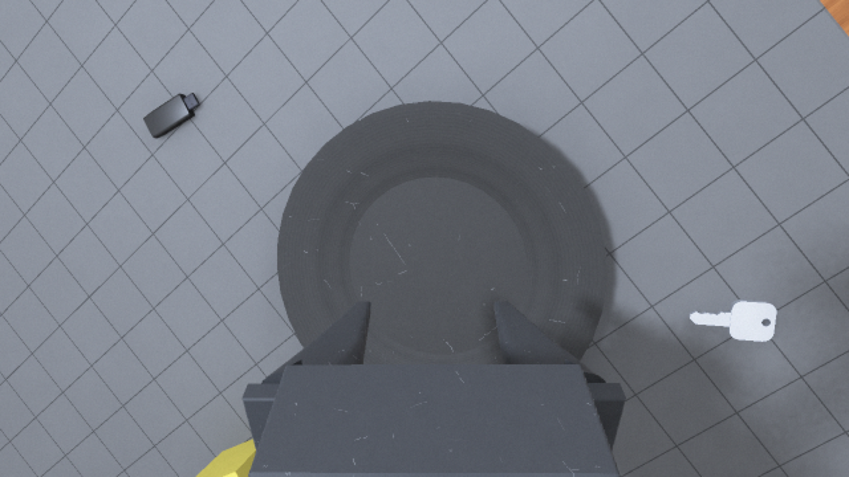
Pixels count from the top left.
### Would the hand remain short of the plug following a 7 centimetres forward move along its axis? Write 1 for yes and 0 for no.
1

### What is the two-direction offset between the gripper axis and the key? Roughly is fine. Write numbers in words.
Sixteen centimetres to the right, five centimetres down.

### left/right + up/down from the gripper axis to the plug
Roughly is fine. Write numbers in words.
Sixteen centimetres to the left, two centimetres up.

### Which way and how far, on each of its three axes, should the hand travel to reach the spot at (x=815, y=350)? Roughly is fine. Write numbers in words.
Nineteen centimetres to the right, six centimetres down, five centimetres forward.

